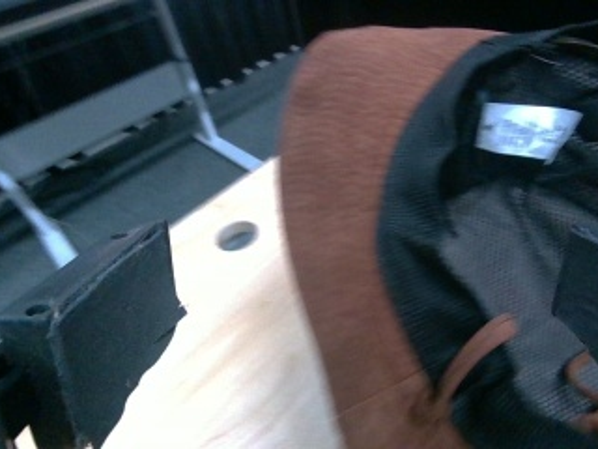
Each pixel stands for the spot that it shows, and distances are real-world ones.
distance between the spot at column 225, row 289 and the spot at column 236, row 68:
2.23 metres
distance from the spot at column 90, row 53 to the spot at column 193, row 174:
0.68 metres
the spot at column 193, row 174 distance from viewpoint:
1.77 metres
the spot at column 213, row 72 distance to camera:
2.34 metres
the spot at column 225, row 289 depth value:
0.43 metres
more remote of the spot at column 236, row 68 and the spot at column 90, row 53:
the spot at column 236, row 68
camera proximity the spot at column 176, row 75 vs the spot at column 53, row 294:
the spot at column 53, row 294
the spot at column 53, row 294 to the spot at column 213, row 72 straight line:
2.47 metres
